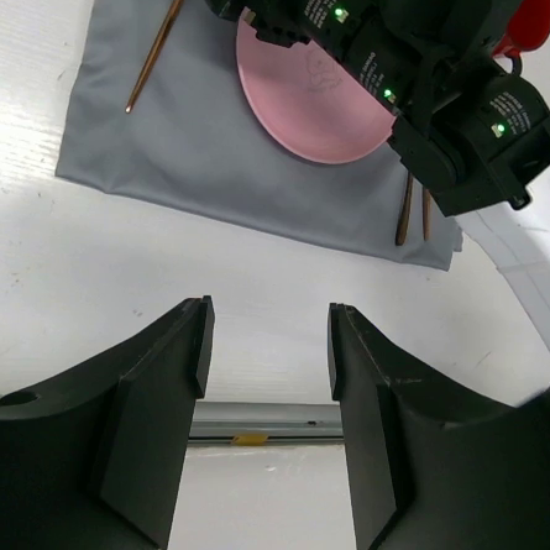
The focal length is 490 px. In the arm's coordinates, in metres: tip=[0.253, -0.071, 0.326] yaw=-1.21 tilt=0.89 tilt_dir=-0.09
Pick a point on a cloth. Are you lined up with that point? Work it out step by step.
Cloth: at (219, 169)
Going straight down, the gripper lands at: (111, 239)
Offset right in the picture ≈ 0.096 m
Offset up in the picture ≈ 0.064 m
Picture right, in the arm's axes = (cos(yaw), sin(yaw)) = (cos(-1.21), sin(-1.21)) = (0.353, -0.936)
Picture up, in the arm's axes = (-sin(yaw), cos(yaw)) = (0.936, 0.353)
Move = offset right · picture right + offset up · picture up = 0.096 · (0.353, -0.936) + 0.064 · (0.936, 0.353) = (0.094, -0.067) m
New position = tip + move = (0.253, -0.071) + (0.094, -0.067) = (0.347, -0.138) m
Distance to move = √(0.094² + (-0.067)²) = 0.115 m
Lined up (within 0.02 m)? 0.115 ≥ 0.02, so no
